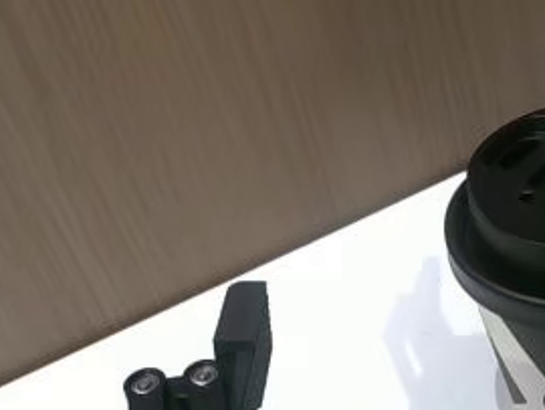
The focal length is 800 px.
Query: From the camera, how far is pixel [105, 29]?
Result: 34cm
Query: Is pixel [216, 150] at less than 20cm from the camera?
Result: no
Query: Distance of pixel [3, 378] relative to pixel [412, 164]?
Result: 22cm
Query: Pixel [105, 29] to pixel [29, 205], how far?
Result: 8cm
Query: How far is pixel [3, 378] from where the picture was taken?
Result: 40cm
